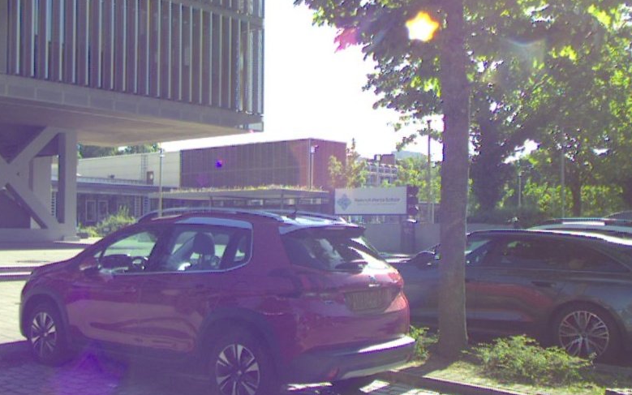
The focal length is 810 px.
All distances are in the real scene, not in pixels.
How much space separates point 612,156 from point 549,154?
2.60 m

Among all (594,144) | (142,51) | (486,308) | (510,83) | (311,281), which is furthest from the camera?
(594,144)

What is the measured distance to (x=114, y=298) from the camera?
7.06 m

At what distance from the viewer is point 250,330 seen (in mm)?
6183

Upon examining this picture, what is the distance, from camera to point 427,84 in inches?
405

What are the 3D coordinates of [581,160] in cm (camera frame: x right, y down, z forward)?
(1049, -145, 3575)

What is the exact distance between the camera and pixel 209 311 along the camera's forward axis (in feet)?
21.0

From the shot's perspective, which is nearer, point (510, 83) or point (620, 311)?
point (620, 311)

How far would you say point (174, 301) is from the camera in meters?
6.60

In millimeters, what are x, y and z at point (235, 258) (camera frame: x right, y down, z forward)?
(-666, 477, 6560)

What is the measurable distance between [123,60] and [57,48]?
8.65 ft

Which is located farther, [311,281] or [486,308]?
[486,308]

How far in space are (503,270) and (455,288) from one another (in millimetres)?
1688

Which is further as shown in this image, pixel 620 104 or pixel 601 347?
pixel 620 104

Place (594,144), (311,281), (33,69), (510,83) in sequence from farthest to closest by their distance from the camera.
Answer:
(594,144), (510,83), (33,69), (311,281)

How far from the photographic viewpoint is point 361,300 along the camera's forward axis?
6382mm

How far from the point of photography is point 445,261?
28.9 ft

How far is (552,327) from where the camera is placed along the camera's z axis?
997 cm

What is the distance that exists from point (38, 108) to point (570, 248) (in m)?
21.4

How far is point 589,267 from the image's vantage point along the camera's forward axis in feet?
31.9

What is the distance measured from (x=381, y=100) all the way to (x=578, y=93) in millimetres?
6579

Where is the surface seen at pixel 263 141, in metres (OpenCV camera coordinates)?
(-4.88, -4.80, 72.78)

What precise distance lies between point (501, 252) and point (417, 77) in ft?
7.48
